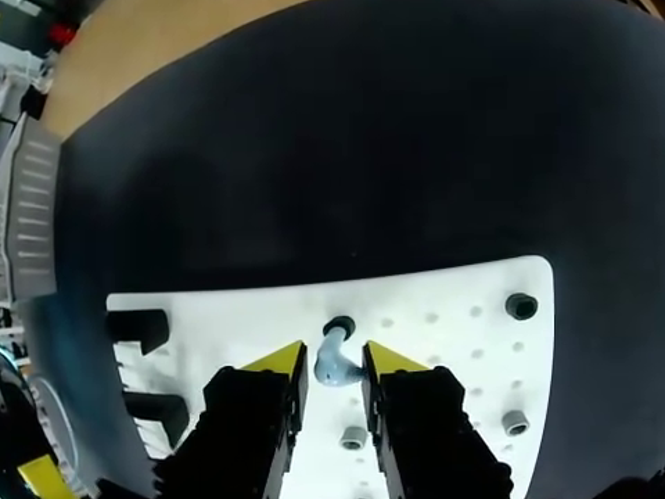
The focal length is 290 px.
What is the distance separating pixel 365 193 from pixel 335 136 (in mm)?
34

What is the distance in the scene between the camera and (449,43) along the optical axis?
0.124m

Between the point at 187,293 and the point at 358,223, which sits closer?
the point at 358,223

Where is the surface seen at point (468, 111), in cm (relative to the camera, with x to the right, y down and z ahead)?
(6.7, -6.8, 12.2)

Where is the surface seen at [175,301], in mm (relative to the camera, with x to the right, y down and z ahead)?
(-98, 33, 163)

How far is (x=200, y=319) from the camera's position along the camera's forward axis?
0.156 metres

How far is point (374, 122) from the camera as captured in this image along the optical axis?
0.136 meters

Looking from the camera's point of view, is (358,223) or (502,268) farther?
(358,223)

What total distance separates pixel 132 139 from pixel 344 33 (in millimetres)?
186

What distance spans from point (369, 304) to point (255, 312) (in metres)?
0.059

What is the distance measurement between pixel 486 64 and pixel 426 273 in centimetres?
11.7

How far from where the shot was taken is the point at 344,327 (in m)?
0.122

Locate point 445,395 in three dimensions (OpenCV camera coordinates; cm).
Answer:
(3.0, 4.0, 6.9)

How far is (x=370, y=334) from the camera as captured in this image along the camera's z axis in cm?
12.9

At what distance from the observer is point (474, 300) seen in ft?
0.381

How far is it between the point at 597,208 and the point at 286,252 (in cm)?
16.5

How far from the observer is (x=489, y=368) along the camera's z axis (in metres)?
0.113

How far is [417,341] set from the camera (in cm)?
12.3

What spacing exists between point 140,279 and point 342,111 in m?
0.178

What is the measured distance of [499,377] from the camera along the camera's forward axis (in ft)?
0.366
